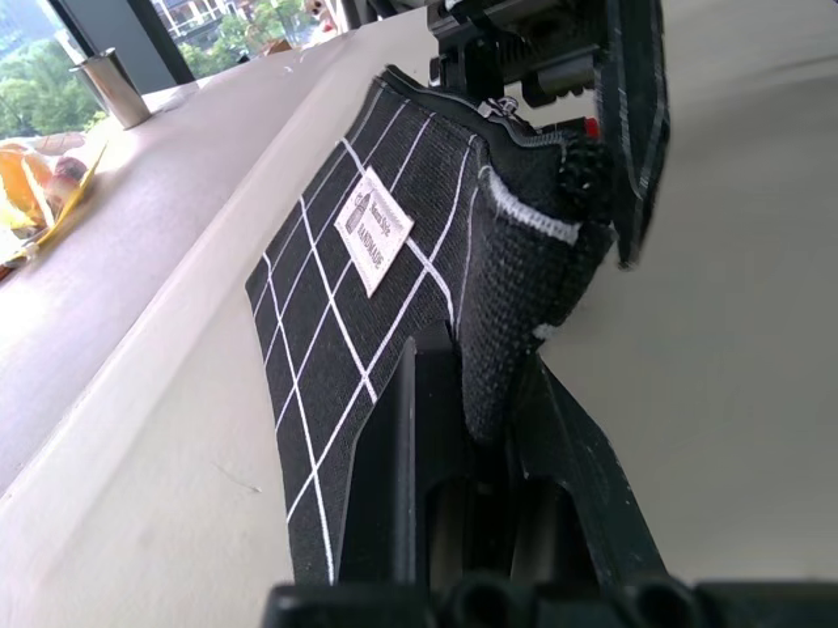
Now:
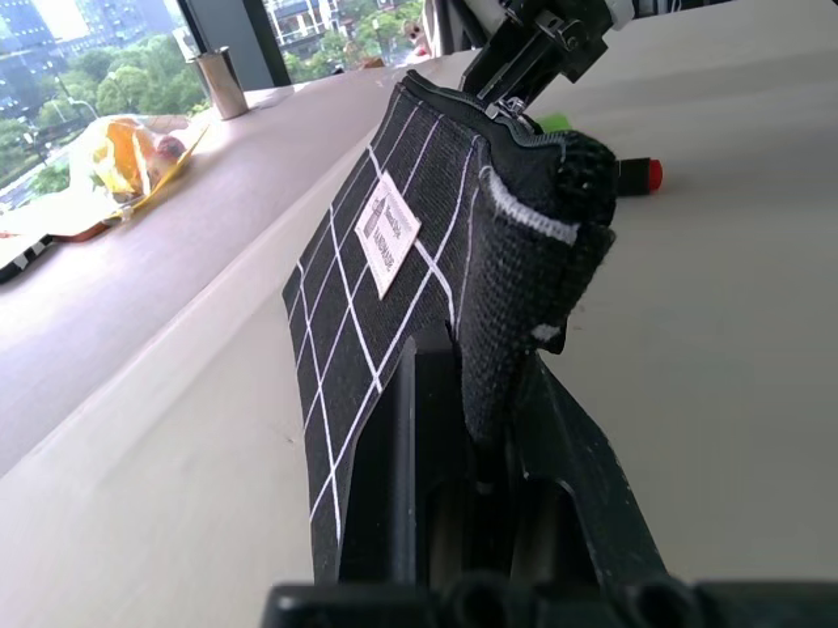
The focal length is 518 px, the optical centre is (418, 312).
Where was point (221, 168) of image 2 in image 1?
[131, 184]
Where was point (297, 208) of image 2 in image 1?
[222, 219]
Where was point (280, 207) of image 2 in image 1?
[203, 220]
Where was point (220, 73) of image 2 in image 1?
[111, 78]
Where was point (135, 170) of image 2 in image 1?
[32, 201]
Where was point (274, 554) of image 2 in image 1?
hidden
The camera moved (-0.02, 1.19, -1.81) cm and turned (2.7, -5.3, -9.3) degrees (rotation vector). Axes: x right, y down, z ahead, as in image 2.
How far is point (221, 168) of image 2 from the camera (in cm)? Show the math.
Match in image 1: (131, 184)
Lens distortion: small
With the camera's turn undone = (131, 184) rotated by (-2.7, 5.3, 9.3) degrees = (214, 176)
Parallax in y = 176 - 168 = 8 px, too small to triangulate
Estimated depth ~ 50.5 cm
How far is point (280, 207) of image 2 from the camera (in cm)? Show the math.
Match in image 1: (203, 220)
Lens distortion: small
With the camera's turn undone = (203, 220) rotated by (-2.7, 5.3, 9.3) degrees = (273, 219)
Parallax in y = 219 - 207 = 12 px
Pixels from centre = 219 - 312 = -93 px
Depth = (focal length * move down - pixels from centre * move ahead) / parallax = (518 * 1.19 - (-93) * (-1.81)) / 12 = (616.42 - 168.33) / 12 = 448.09 / 12 = 37.3 cm
